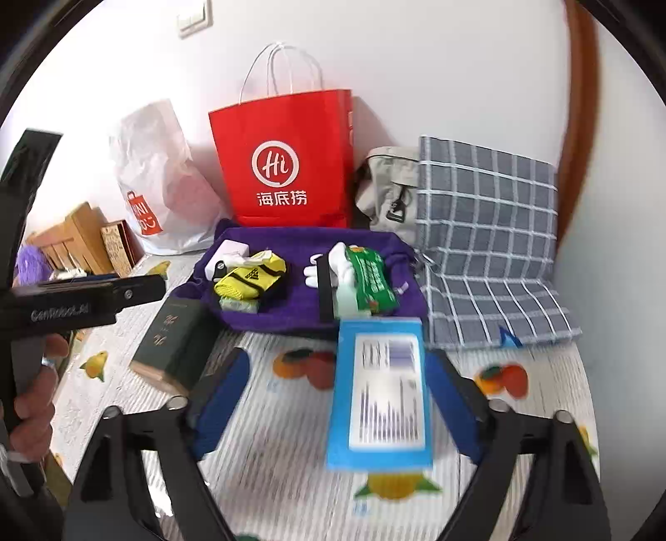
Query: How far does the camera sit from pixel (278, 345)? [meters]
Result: Approximately 0.321 m.
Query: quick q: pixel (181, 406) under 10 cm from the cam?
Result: Yep.
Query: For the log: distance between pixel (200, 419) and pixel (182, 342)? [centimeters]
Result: Looks like 23.8 cm.
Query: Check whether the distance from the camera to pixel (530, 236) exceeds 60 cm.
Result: Nope.
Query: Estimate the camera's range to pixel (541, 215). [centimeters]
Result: Maybe 32.2 cm.
